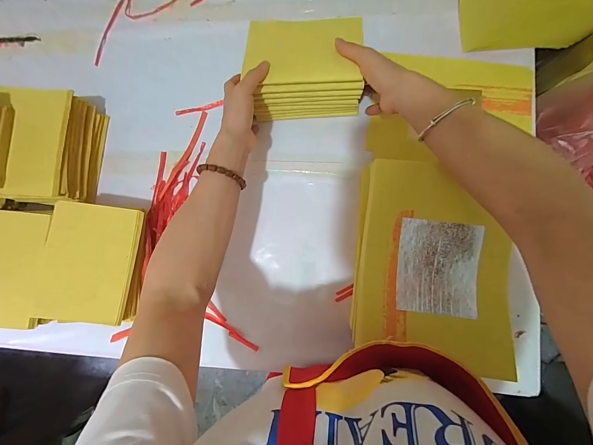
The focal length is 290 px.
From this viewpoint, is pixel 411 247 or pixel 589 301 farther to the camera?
pixel 411 247

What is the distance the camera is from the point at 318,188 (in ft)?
1.485

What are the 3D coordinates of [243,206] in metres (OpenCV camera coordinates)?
(-0.084, -0.026, 0.457)

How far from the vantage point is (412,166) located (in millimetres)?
326

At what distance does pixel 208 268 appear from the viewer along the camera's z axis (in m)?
0.306

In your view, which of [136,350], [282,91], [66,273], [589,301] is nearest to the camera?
[589,301]

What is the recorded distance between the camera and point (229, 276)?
0.448m

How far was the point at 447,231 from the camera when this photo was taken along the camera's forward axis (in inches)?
13.11

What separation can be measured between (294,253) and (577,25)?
499 mm

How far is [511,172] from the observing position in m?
0.225

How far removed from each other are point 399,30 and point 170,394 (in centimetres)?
58.0

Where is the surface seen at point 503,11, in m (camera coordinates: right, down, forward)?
(0.268, -0.274, 0.371)

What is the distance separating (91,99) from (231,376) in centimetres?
53.3

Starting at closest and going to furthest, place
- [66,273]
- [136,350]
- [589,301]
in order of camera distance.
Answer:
[589,301] → [136,350] → [66,273]

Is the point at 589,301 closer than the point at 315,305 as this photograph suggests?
Yes

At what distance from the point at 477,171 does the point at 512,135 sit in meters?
0.036

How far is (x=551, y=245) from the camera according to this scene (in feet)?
0.648

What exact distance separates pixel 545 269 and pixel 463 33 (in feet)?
1.381

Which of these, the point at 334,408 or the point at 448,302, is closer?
the point at 334,408

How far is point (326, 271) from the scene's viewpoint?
44.4 cm

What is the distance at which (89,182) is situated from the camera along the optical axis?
1.539 ft

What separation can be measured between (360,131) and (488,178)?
239mm

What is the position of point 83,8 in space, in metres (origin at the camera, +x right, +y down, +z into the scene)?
(-0.398, -0.400, 0.530)
